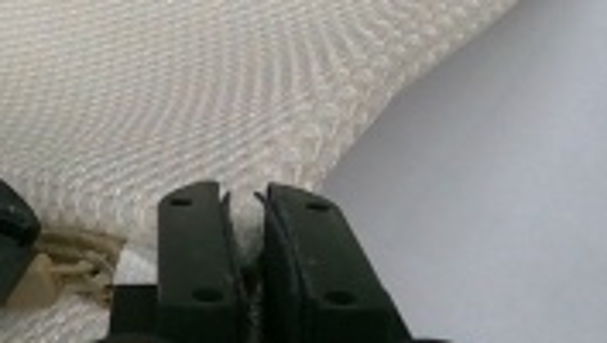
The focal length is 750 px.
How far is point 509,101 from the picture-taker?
20.7 cm

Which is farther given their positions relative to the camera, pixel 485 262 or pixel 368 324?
pixel 485 262

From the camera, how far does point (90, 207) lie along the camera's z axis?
0.408ft

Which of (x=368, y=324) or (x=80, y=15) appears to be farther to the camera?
(x=80, y=15)

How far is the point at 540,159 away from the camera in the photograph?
195 mm

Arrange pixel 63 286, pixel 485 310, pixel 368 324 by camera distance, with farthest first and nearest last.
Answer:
1. pixel 485 310
2. pixel 63 286
3. pixel 368 324

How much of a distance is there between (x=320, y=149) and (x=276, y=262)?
0.164ft

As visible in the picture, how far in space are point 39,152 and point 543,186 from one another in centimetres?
11.9

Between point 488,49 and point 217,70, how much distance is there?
0.258ft

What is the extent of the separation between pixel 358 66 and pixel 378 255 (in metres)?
0.04

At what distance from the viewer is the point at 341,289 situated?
0.254 ft

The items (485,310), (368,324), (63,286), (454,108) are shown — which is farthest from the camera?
(454,108)

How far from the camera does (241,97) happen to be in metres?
0.17

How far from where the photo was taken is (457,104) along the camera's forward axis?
20.4 centimetres

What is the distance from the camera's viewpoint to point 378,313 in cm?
7.5

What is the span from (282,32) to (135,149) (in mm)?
57

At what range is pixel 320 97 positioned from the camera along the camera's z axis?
0.16 meters

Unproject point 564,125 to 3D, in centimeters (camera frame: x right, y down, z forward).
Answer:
(6.5, -1.1, 20.3)

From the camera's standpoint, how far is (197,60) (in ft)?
0.63

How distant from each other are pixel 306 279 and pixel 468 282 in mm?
99

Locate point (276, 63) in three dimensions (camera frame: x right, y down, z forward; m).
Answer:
(-0.007, -0.026, 0.181)

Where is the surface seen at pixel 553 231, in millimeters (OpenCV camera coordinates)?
(56, 14, 182)
